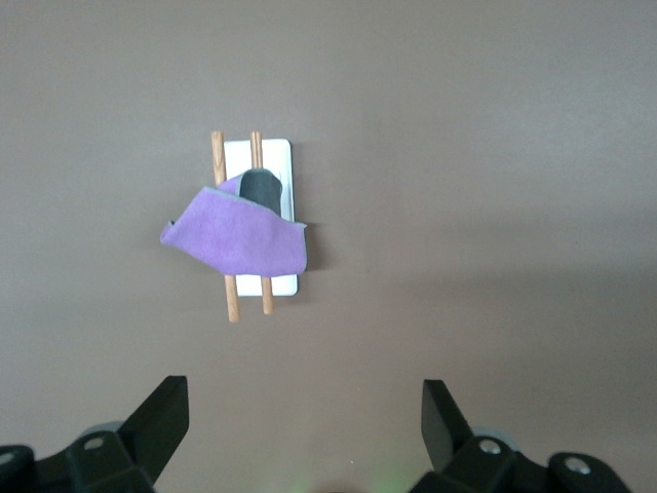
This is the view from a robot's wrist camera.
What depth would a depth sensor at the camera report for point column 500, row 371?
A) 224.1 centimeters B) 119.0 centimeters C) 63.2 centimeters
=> C
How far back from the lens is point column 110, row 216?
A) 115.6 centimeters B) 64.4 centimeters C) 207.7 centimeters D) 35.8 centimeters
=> B
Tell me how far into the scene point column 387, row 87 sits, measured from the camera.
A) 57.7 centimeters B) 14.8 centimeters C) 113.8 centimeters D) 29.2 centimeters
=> A
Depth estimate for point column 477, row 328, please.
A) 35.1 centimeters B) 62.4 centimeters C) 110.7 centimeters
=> B
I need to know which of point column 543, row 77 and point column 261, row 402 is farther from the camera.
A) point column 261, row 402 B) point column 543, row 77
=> A
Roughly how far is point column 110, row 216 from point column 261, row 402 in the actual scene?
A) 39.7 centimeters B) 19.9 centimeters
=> A
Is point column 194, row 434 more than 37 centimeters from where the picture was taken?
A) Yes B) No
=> A
